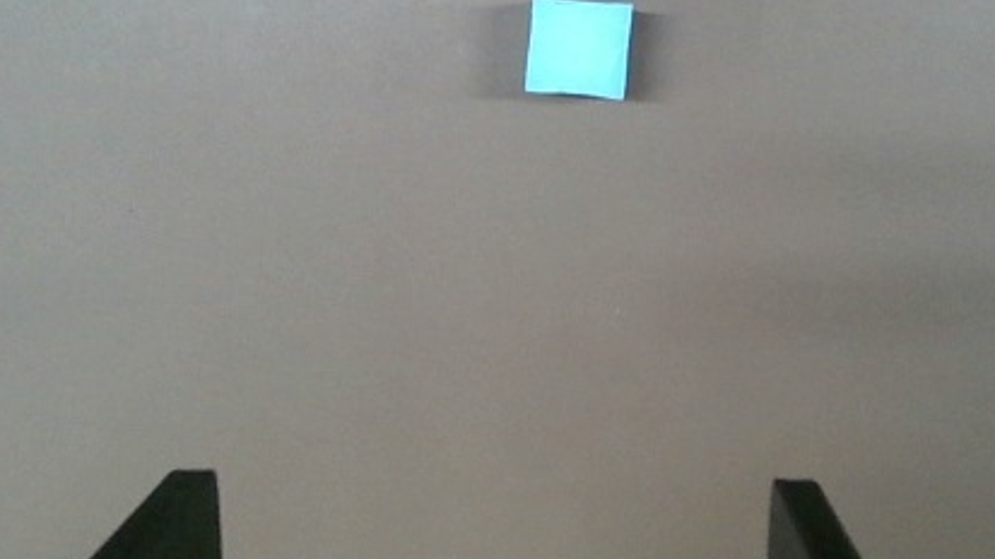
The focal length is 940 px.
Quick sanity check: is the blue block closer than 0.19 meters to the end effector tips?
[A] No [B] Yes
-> [A] No
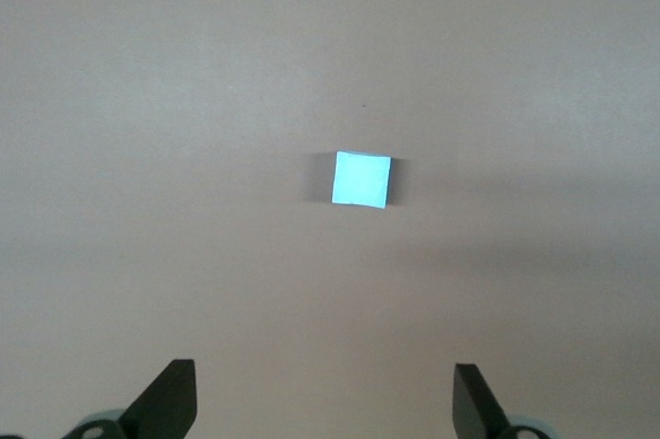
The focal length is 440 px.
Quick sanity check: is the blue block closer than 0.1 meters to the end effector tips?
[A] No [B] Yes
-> [A] No
